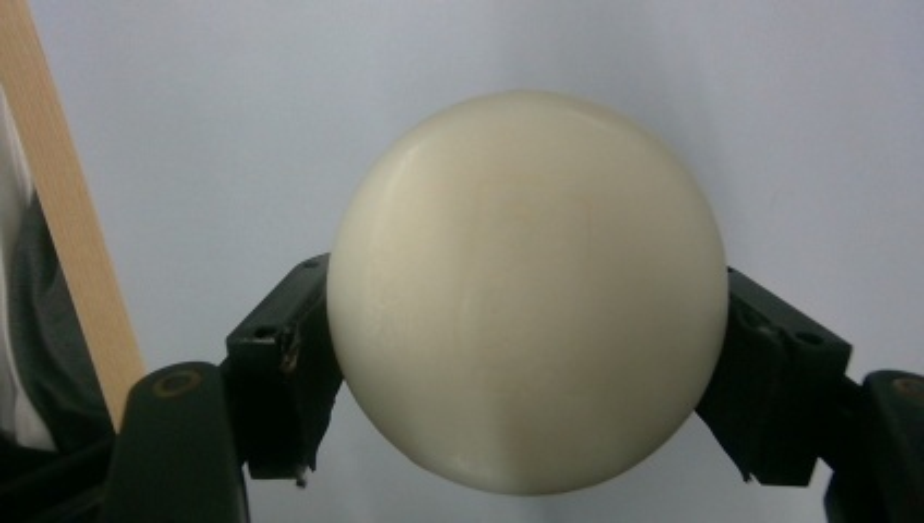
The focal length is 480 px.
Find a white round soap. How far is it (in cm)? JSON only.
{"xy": [528, 290], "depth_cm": 5.9}
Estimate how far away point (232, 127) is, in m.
0.191
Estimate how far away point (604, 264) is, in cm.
5.9
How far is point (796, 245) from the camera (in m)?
0.204
